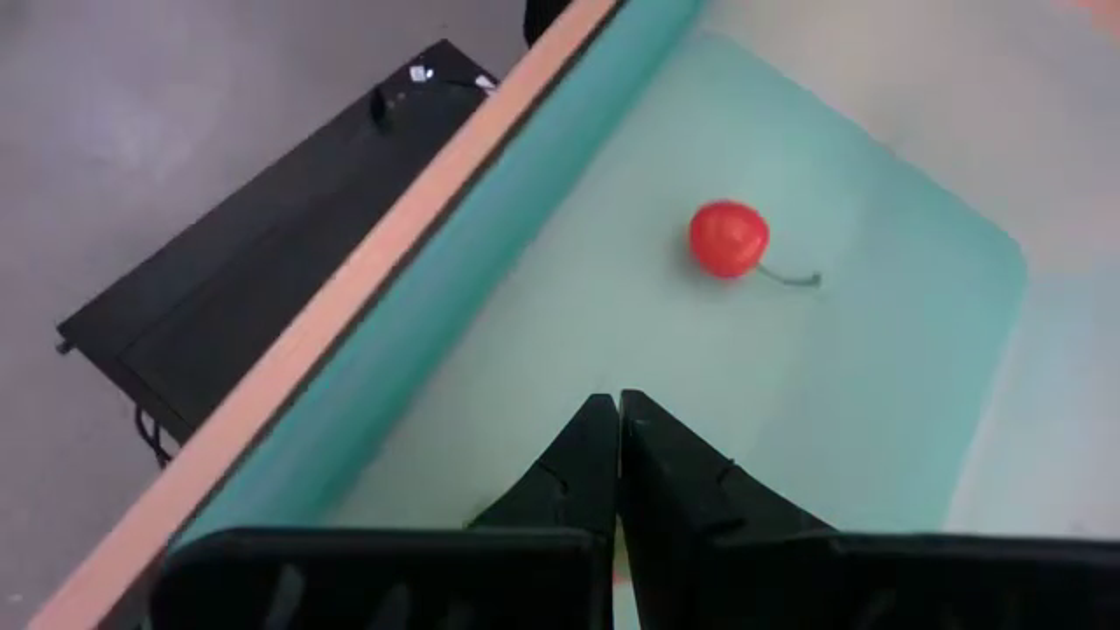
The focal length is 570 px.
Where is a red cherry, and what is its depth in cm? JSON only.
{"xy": [728, 230], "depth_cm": 17.7}
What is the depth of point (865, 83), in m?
0.21
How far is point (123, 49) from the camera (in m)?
1.02
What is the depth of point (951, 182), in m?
0.22
